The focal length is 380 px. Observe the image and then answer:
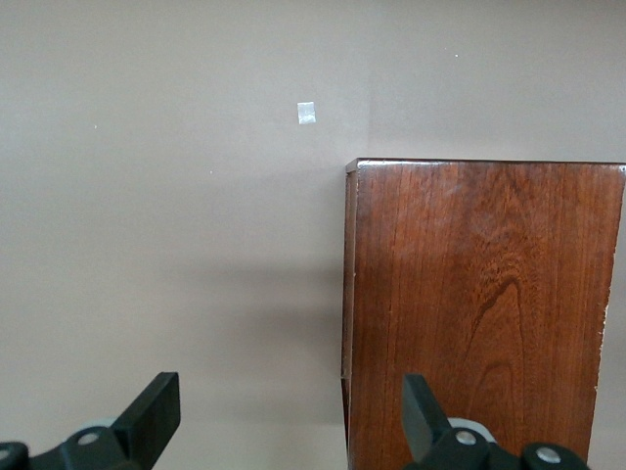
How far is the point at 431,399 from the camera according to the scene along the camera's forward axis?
0.124 m

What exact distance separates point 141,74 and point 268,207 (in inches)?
10.45

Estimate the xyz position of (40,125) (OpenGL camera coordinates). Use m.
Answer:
(-0.411, 0.169, -0.561)

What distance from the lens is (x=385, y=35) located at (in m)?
0.535

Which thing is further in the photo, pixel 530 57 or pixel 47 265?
pixel 47 265

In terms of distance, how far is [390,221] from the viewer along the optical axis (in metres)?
0.365

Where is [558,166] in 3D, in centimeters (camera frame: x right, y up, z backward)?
(23.0, 6.8, -35.6)

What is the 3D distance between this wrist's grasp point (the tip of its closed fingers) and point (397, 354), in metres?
0.246

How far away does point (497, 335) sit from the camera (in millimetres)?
381

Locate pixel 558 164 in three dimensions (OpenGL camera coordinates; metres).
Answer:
(0.229, 0.071, -0.356)

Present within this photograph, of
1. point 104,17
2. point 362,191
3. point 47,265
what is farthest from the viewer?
point 47,265

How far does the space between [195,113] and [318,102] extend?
7.15 inches

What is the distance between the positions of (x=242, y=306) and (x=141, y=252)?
17.8cm

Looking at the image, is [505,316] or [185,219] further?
[185,219]

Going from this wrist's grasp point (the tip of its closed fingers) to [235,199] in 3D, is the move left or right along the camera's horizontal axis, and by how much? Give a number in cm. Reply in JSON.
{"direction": "left", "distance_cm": 11.2}

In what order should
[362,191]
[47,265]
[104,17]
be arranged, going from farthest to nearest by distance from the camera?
[47,265]
[104,17]
[362,191]

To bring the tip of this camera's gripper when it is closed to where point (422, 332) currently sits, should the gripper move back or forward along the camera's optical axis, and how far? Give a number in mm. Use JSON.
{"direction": "forward", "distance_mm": 217}

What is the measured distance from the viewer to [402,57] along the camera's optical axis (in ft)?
1.770

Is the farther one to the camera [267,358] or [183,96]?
[267,358]

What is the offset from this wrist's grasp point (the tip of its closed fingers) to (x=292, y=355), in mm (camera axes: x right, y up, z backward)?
(-27, -125, -445)

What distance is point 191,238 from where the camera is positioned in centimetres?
58.3

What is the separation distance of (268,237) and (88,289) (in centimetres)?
30.1

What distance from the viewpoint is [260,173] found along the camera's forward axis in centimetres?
56.7

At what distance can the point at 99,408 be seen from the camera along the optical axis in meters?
0.628

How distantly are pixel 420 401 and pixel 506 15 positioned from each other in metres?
0.596

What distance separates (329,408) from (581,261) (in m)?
0.433

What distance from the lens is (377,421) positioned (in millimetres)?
396
